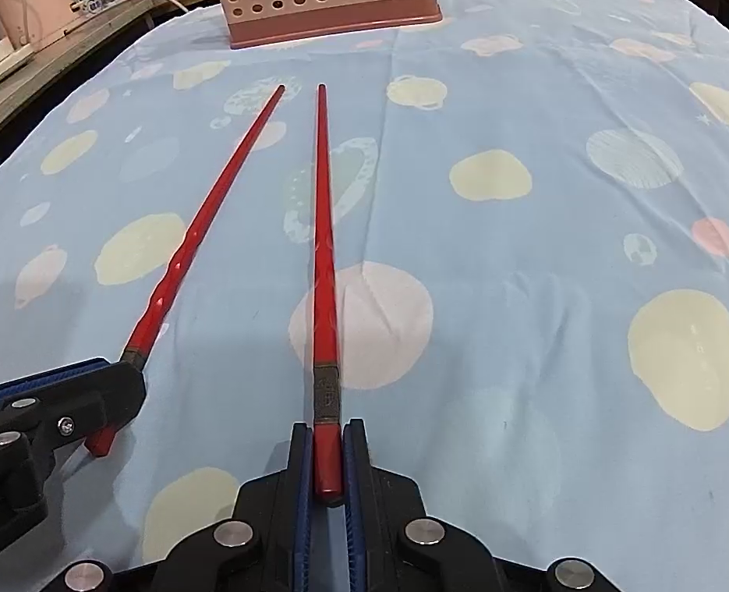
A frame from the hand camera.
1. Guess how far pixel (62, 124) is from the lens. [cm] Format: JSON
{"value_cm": 35.0}
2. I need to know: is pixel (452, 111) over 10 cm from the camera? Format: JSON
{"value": true}
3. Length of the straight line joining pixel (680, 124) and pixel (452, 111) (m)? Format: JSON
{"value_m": 0.122}
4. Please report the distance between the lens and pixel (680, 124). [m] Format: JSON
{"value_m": 0.198}
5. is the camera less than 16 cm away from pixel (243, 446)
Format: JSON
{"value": true}
